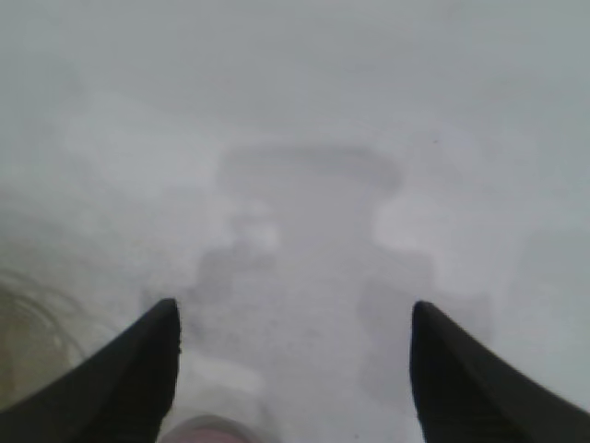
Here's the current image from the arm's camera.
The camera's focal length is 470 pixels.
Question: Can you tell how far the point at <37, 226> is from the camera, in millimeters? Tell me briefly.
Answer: The distance between the lens and the point at <37, 226> is 231 millimeters.

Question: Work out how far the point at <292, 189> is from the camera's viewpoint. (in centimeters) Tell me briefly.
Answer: The range from the camera to the point at <292, 189> is 22.2 centimeters.

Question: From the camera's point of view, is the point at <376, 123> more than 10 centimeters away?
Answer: Yep.

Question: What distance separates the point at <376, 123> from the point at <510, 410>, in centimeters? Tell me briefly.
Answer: Between the point at <376, 123> and the point at <510, 410>, the distance is 16.3 centimeters.

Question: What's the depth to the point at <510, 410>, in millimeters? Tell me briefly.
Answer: The point at <510, 410> lies at roughly 75 millimeters from the camera.

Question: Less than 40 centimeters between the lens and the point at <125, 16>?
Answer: Yep.

